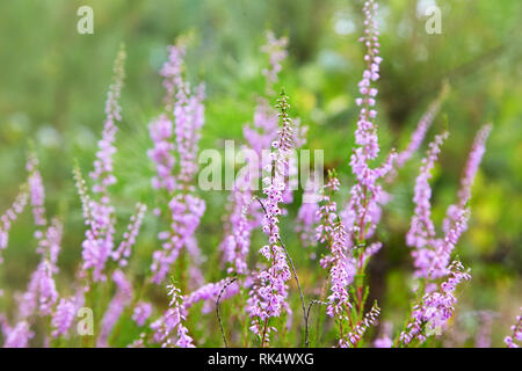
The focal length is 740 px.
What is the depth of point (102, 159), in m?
0.570
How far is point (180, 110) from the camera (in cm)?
56.9
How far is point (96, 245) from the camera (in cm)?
54.5
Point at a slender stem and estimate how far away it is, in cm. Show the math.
Position in the image: (294, 273)
Opposite edges: (256, 196), (306, 341)
Apparent size = √((306 - 256)² + (341 - 196)²) = 153 px
Real size ≈ 8.9 cm
Distance = focal length × real size / apparent size = 740 × 8.9 / 153 = 43.0 cm
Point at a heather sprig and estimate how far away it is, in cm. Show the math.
Position in the image: (274, 249)
Opposite edges: (265, 344), (283, 92)
Apparent size = √((283 - 265)² + (344 - 92)²) = 253 px
Real size ≈ 15.1 cm
Distance = focal length × real size / apparent size = 740 × 15.1 / 253 = 44.2 cm
